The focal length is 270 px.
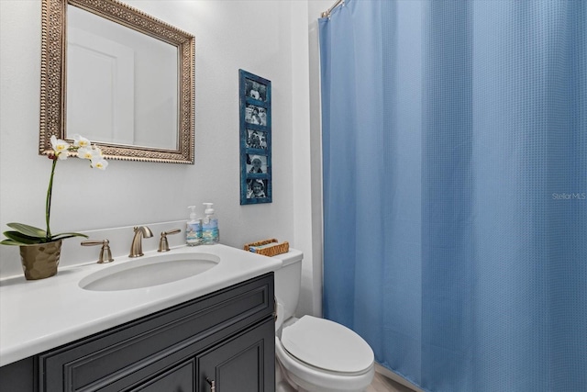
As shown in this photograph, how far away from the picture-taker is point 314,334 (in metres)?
1.23

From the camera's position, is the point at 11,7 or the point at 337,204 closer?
the point at 11,7

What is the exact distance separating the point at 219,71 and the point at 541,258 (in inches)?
59.0

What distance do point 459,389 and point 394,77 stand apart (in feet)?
4.42

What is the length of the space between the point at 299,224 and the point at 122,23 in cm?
133

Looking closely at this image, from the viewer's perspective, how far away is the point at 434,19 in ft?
3.52

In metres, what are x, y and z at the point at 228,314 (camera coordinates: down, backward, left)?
(0.34, -0.77, 0.19)

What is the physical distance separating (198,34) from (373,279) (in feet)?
4.83

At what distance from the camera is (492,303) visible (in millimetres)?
953

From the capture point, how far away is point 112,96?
1.00 meters

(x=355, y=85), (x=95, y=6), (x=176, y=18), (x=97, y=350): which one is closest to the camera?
(x=97, y=350)

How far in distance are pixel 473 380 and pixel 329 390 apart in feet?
1.82

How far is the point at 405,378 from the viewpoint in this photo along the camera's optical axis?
1.24m

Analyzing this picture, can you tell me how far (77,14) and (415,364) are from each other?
1929 mm

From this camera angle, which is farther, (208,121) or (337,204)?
(337,204)

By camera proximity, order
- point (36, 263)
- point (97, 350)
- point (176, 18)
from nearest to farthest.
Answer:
point (97, 350)
point (36, 263)
point (176, 18)

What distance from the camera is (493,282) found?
3.11 feet

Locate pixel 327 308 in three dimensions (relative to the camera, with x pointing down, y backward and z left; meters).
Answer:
(0.70, -1.66, -0.21)

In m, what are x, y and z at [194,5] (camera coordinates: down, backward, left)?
(-0.88, -1.22, 0.45)

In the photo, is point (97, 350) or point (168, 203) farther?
point (168, 203)

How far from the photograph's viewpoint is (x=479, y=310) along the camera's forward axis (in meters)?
0.99

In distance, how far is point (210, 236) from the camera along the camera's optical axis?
3.88 feet

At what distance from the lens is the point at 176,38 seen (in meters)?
1.16
